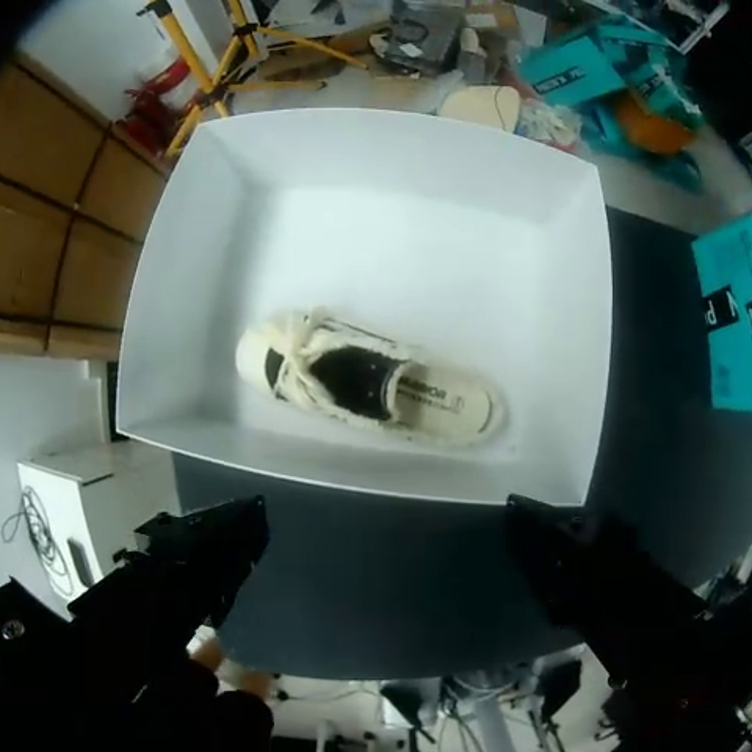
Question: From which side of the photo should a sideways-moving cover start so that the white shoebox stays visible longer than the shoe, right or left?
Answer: left

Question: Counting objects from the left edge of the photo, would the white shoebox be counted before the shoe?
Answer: no

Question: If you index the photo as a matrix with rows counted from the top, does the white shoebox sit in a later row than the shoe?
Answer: no

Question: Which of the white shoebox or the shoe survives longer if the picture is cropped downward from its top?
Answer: the shoe

